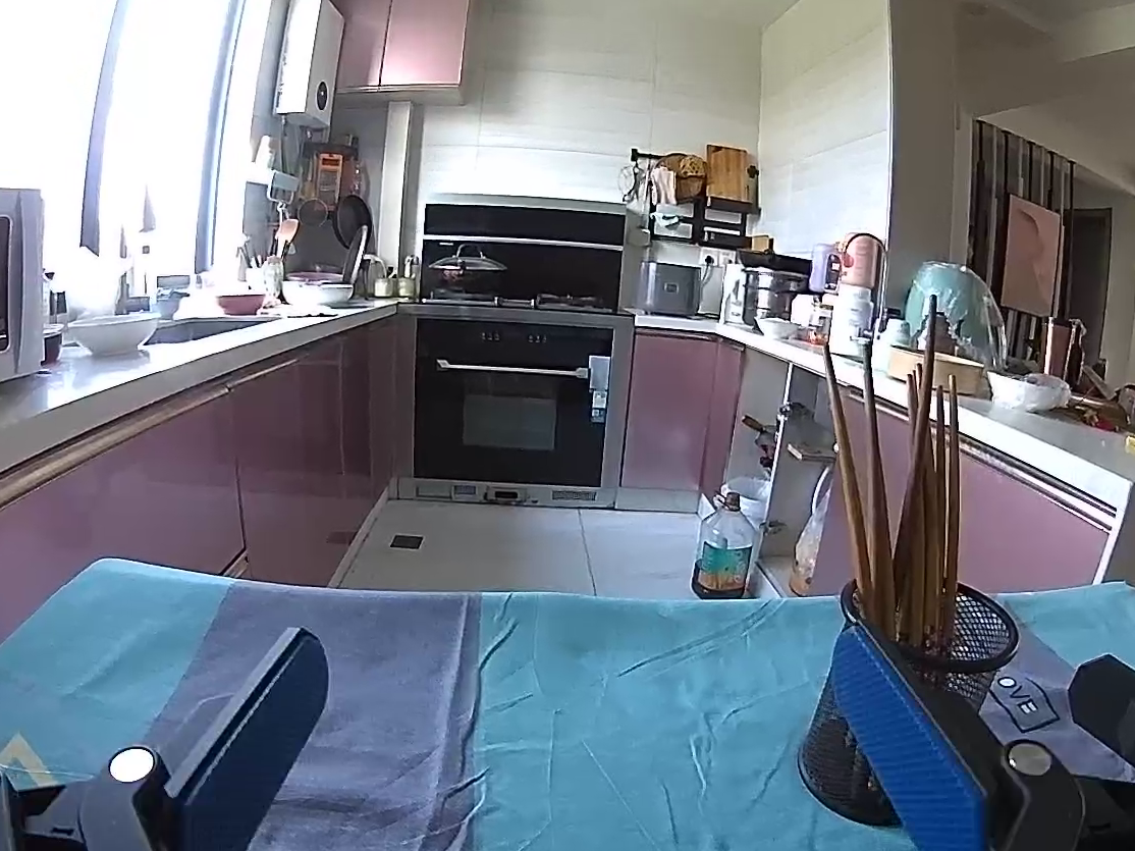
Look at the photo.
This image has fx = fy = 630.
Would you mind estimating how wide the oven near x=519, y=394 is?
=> Around 0.798 m across.
